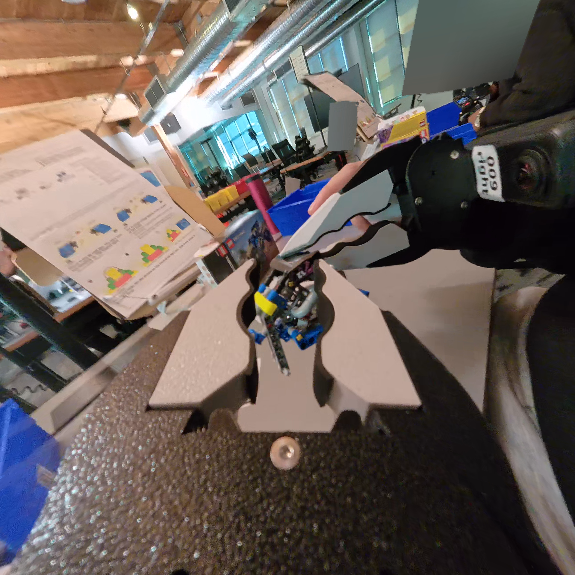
Which one is farther, camera-wise: the spot at pixel (481,382) or the spot at pixel (184,301)?
The spot at pixel (184,301)

What's the z-distance of the spot at pixel (19,80) from the camera (cm)?
~377 cm

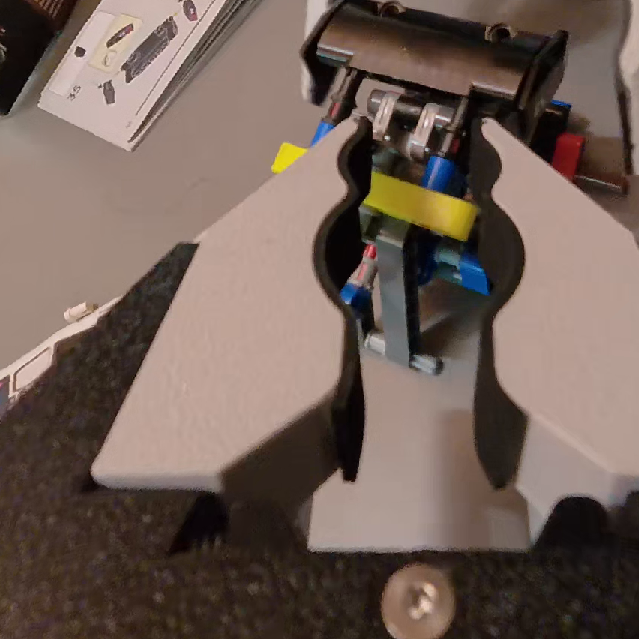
Which one is farther, camera-wise: the spot at pixel (521,106) or the spot at pixel (147,316)?
The spot at pixel (521,106)

What's the z-distance of the spot at pixel (299,188) from the camera (cm)?
~11 cm

